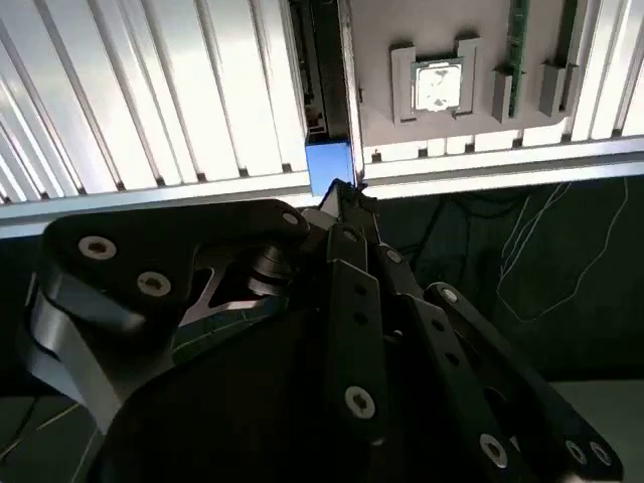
> In the actual world, the point at (312, 69) is how far from the disk at (327, 166) in millimeters? Roughly is fine.
42mm
> In the actual world, the point at (554, 287) is how far from the point at (55, 288) in millimeters? Roughly is fine.
1662mm
> In the actual world, the point at (586, 350) is how far from the point at (636, 134) in millimeters? Roughly is fine.
1612mm
